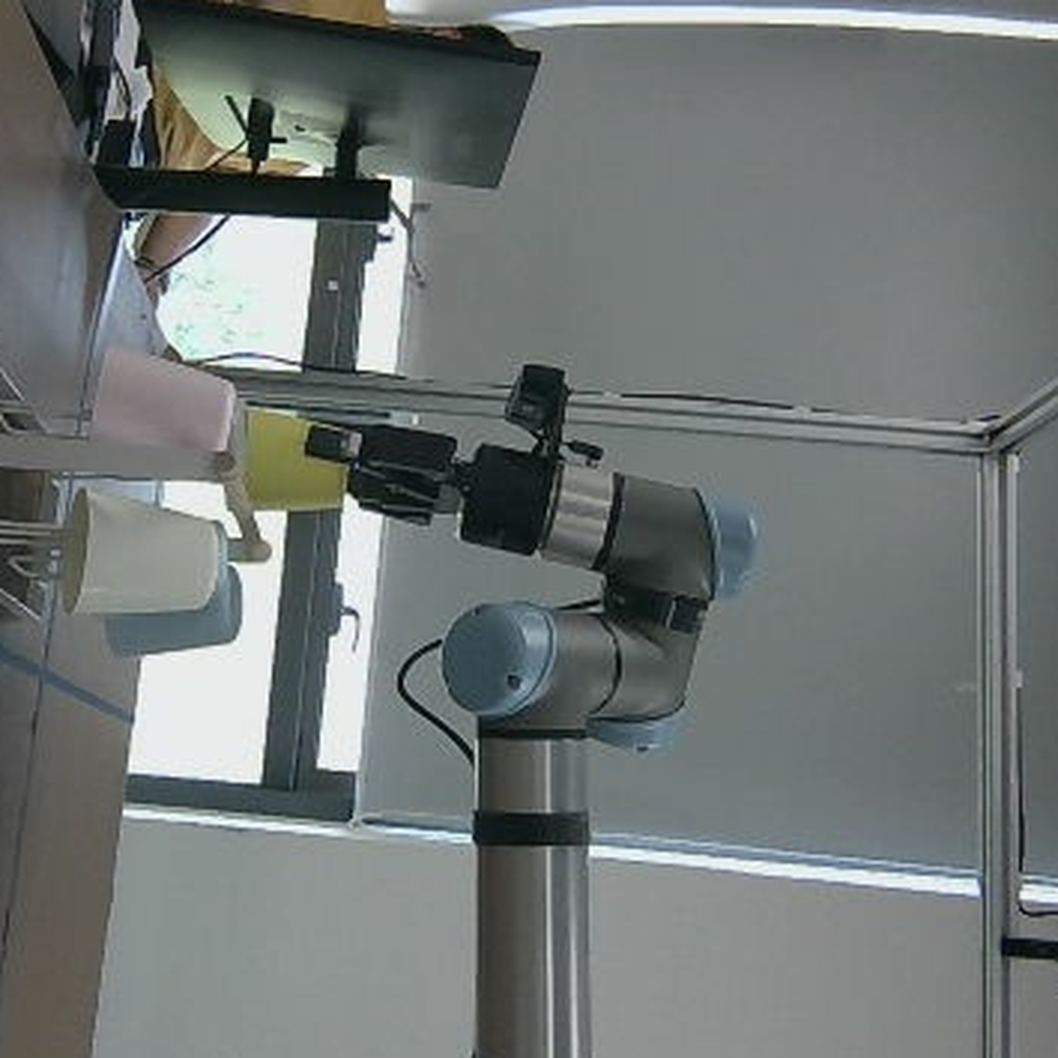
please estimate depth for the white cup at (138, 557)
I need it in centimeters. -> 81.2 centimetres.
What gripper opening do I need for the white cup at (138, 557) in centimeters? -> 6.4 centimetres.
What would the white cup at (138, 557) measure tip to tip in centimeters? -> 9.3 centimetres.
